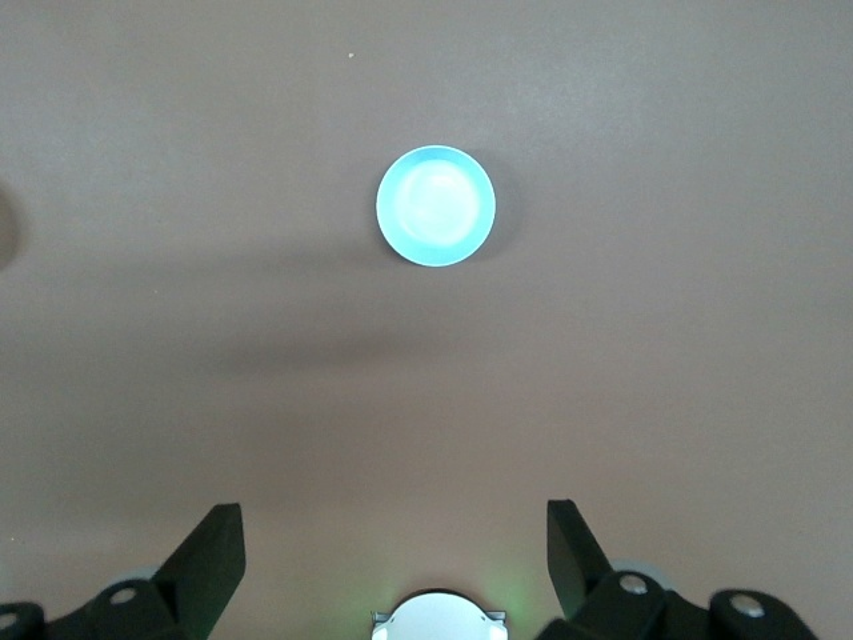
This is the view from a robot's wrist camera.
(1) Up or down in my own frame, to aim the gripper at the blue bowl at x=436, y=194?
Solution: To aim directly at the blue bowl at x=436, y=194, the end effector must shift, in its own frame, up.
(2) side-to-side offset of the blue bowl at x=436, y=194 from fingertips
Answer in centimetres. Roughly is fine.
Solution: The arm's lateral step to align the jaws with the blue bowl at x=436, y=194 is 2 cm to the right.
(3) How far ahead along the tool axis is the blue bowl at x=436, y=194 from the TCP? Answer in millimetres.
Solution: Along where the gripper points, the separation between its tips and the blue bowl at x=436, y=194 is 409 mm.
